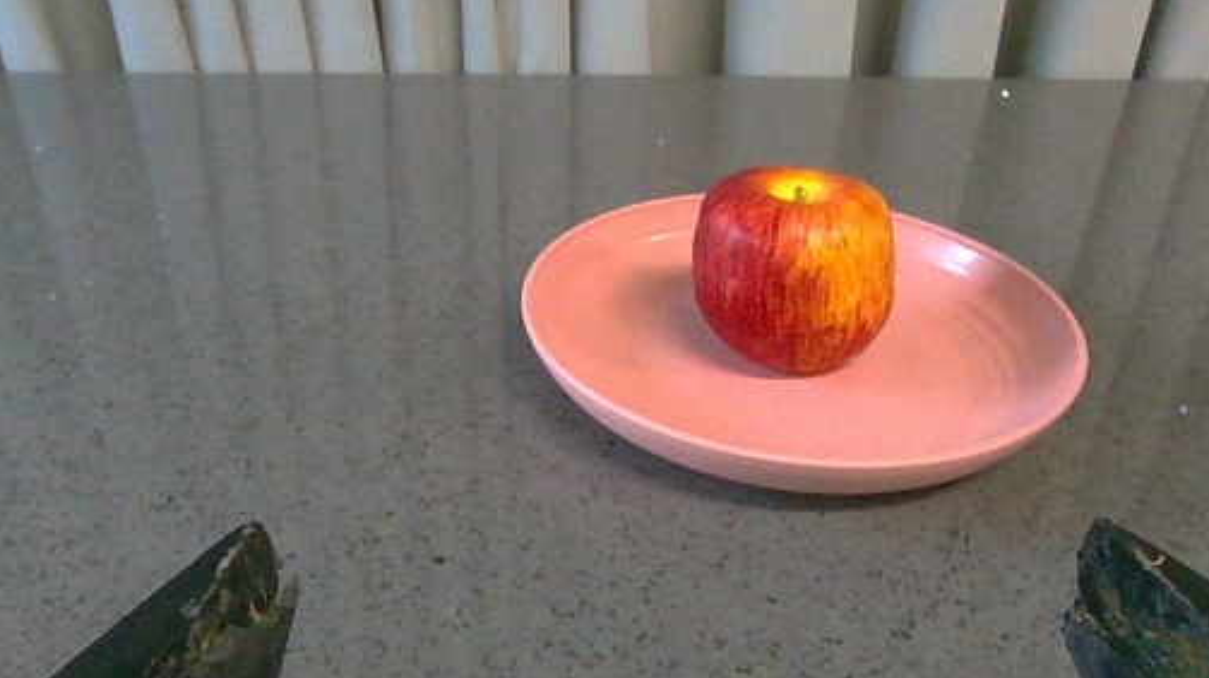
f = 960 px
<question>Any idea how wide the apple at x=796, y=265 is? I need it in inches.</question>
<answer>Approx. 2.6 in</answer>
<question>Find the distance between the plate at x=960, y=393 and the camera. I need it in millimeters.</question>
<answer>Approx. 331 mm</answer>
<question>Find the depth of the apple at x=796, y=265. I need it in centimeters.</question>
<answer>Approx. 30.4 cm</answer>
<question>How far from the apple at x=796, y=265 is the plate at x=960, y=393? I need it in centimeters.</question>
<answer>Approx. 8.0 cm</answer>
